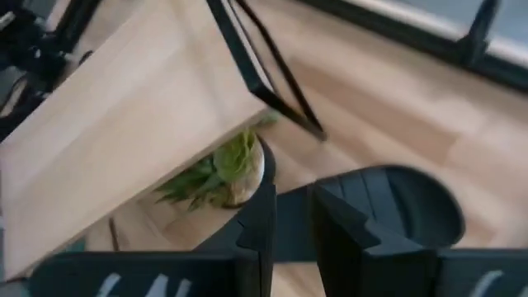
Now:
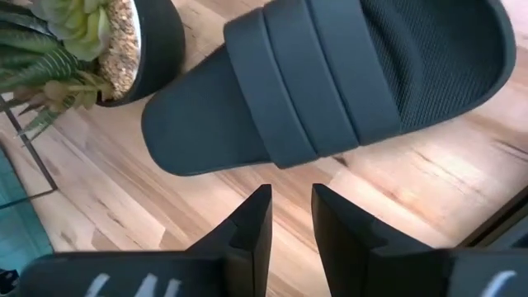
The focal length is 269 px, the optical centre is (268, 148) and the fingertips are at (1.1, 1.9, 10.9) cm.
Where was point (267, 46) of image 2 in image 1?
[340, 193]
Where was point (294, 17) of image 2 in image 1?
[356, 183]
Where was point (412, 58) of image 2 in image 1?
[416, 213]
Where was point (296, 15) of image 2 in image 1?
[357, 181]
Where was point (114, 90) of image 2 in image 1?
[233, 201]
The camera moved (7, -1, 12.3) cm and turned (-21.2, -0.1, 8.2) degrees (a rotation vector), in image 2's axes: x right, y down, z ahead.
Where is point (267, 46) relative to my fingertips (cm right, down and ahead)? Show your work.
In image 1: (340, 193)
Lens distortion: small
Corrected for the turn = (340, 193) rotated by (21.2, 0.1, -8.2) degrees = (340, 82)
Parallax in x = 340 - 267 = 73 px
Pixels from centre = 340 - 268 = 72 px
Depth = (focal length × move right - pixels from centre × move ahead) / parallax = (269 × 7 - 72 × 12.3) / 73 = (1883 - 885.6) / 73 = 997.4 / 73 = 13.7 cm
Right of the camera = (x - centre x) × depth / focal length = (267 - 268) × 13.7 / 269 = -0.1 cm
Down from the camera = (y - centre y) × depth / focal length = (46 - 148) × 13.7 / 269 = -5.2 cm
Offset = (right, down, depth) - fingertips = (-0.1, -5.2, 13.7) - (1.1, 1.9, 10.9) = (-1.2, -7.1, 2.8) cm
Between the fingers? no
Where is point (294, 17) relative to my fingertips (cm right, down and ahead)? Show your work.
In image 1: (356, 183)
Lens distortion: small
Corrected for the turn = (356, 183) rotated by (21.2, 0.1, -8.2) degrees = (356, 69)
Parallax in x = 356 - 294 = 62 px
Pixels from centre = 356 - 268 = 88 px
Depth = (focal length × move right - pixels from centre × move ahead) / parallax = (269 × 7 - 88 × 12.3) / 62 = (1883 - 1082.4) / 62 = 800.6 / 62 = 12.9 cm
Right of the camera = (x - centre x) × depth / focal length = (294 - 268) × 12.9 / 269 = 1.2 cm
Down from the camera = (y - centre y) × depth / focal length = (17 - 148) × 12.9 / 269 = -6.3 cm
Offset = (right, down, depth) - fingertips = (1.2, -6.3, 12.9) - (1.1, 1.9, 10.9) = (0.1, -8.2, 2.0) cm
Between the fingers? no
